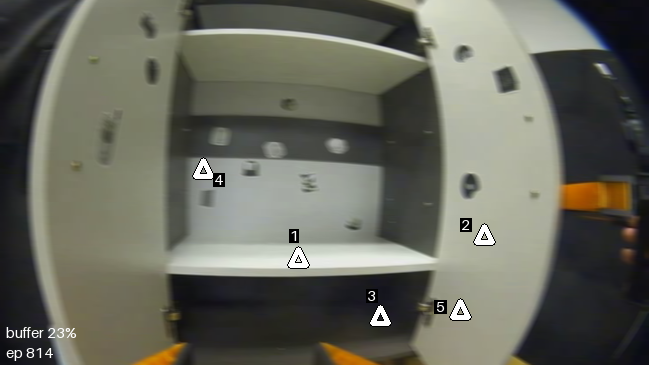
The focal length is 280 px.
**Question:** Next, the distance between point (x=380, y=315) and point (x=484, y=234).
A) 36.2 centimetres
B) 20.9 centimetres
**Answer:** A

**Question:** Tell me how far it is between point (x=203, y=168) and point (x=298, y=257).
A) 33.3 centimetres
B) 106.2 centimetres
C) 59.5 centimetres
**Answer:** A

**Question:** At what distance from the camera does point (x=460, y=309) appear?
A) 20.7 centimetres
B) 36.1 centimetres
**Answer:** B

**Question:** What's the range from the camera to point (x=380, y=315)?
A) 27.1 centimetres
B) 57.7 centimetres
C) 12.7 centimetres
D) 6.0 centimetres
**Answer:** B

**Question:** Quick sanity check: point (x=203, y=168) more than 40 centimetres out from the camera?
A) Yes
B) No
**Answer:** A

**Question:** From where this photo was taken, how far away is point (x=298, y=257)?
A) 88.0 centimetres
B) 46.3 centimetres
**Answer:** B

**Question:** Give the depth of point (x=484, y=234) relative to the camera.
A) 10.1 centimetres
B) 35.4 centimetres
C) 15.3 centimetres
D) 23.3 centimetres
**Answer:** B

